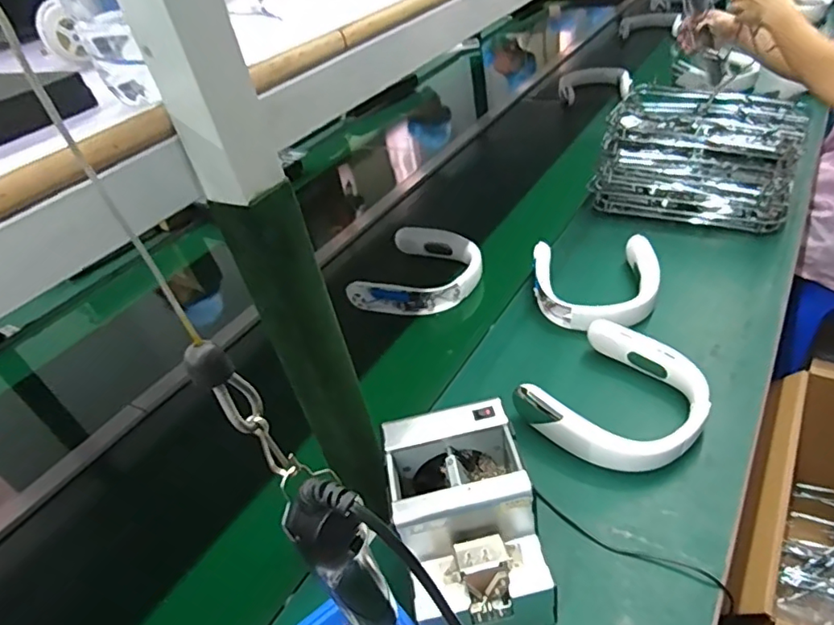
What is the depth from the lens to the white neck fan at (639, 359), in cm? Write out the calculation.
Edge pixels: (587, 330), (696, 440)
Actual span across the line of sight ≈ 19.7 cm
Apparent span = √((696 - 587)² + (440 - 330)²) = 155 px
Focal length ≈ 560 px
Depth = focal length × actual span / apparent span = 560 × 19.7 / 155 = 71.2 cm
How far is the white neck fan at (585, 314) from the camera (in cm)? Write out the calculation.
Edge pixels: (533, 282), (660, 282)
Actual span across the line of sight ≈ 20.4 cm
Apparent span = 660 - 533 = 127 px
Depth = focal length × actual span / apparent span = 560 × 20.4 / 127 = 90.0 cm
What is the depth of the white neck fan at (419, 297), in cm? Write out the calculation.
Edge pixels: (350, 283), (479, 283)
Actual span across the line of sight ≈ 23.1 cm
Apparent span = 479 - 350 = 129 px
Depth = focal length × actual span / apparent span = 560 × 23.1 / 129 = 100.3 cm
